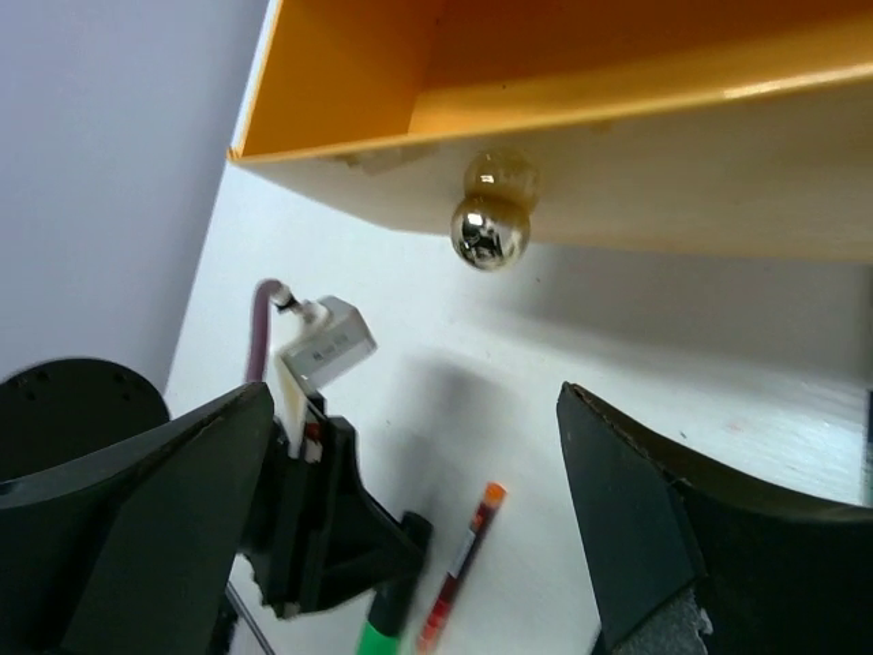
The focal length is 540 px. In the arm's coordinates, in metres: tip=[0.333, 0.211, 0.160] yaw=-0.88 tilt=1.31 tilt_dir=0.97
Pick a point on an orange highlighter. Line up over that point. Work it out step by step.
Orange highlighter: at (493, 498)
Going straight down, the gripper lands at: (651, 437)
Offset right in the image ≈ -0.093 m
Offset up in the image ≈ -0.027 m
Image right, in the arm's axes = (cos(yaw), sin(yaw)) = (cos(-0.88), sin(-0.88)) = (0.637, -0.771)
Image up, in the arm's axes = (-sin(yaw), cos(yaw)) = (0.771, 0.637)
Move = offset right × image right + offset up × image up = -0.093 × (0.637, -0.771) + (-0.027) × (0.771, 0.637) = (-0.080, 0.055) m
Goal = tip + move = (0.333, 0.211) + (-0.080, 0.055) = (0.253, 0.266) m
Distance to move = √((-0.080)² + 0.055²) = 0.097 m
Lined up before the move (within 0.02 m)? 0.097 ≥ 0.02, so no
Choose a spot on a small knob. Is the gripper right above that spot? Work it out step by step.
Small knob: at (501, 183)
Going straight down, the gripper lands at: (651, 437)
Offset right in the image ≈ 0.037 m (as if seen from straight overhead; perspective puts the point's pixel left of the landing spot)
Offset up in the image ≈ 0.049 m
Image right, in the arm's axes = (cos(yaw), sin(yaw)) = (cos(-0.88), sin(-0.88)) = (0.637, -0.771)
Image up, in the arm's axes = (-sin(yaw), cos(yaw)) = (0.771, 0.637)
Move = offset right × image right + offset up × image up = 0.037 × (0.637, -0.771) + 0.049 × (0.771, 0.637) = (0.061, 0.003) m
Goal = tip + move = (0.333, 0.211) + (0.061, 0.003) = (0.394, 0.214) m
Distance to move = √(0.061² + 0.003²) = 0.061 m
Lined up (within 0.02 m)? 0.061 ≥ 0.02, so no
